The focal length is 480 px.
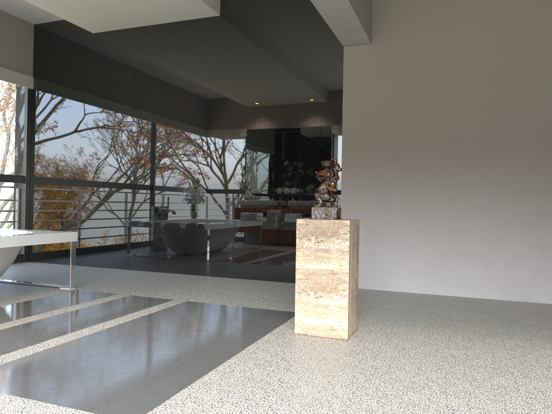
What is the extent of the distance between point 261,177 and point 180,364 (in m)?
2.81

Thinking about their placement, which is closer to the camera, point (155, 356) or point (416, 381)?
point (416, 381)

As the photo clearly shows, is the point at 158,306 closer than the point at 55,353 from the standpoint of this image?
No

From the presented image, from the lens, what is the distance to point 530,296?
158 inches

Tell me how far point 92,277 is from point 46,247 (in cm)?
143

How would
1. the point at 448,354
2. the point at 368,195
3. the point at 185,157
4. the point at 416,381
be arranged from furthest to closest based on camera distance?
the point at 185,157 > the point at 368,195 > the point at 448,354 > the point at 416,381

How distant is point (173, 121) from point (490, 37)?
3.25 m

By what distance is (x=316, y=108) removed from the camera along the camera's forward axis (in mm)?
4702

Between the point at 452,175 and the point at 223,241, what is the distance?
2.36 meters

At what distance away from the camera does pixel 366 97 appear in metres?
4.53

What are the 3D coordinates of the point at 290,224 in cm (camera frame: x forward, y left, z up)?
(478, -14, -22)

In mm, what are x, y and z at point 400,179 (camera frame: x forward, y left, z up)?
(4404, -1145, 207)

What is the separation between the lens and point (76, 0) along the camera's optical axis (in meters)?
4.78

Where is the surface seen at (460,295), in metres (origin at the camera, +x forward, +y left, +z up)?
(4.21, -1.62, -0.82)

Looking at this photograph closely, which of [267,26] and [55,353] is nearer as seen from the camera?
[55,353]

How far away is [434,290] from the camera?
429 cm

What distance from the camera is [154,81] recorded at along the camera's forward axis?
212 inches

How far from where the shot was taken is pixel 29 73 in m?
6.00

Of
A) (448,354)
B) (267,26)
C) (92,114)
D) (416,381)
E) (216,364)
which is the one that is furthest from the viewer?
(92,114)

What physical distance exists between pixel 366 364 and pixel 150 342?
3.87ft

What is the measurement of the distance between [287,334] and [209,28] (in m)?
3.58

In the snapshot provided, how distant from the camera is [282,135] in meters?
4.82

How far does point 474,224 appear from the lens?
4.17 meters
